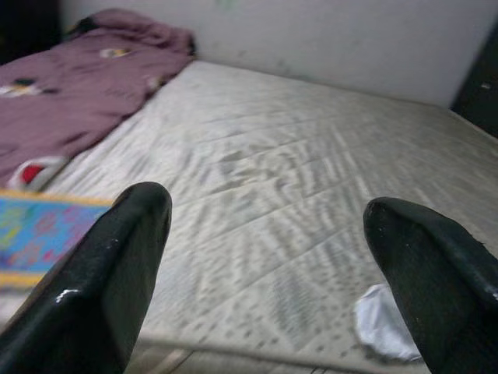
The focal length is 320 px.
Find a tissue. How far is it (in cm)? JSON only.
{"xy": [383, 320], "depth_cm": 37.1}
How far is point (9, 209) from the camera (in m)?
0.435
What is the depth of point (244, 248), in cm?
47.5
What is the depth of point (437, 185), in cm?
78.7
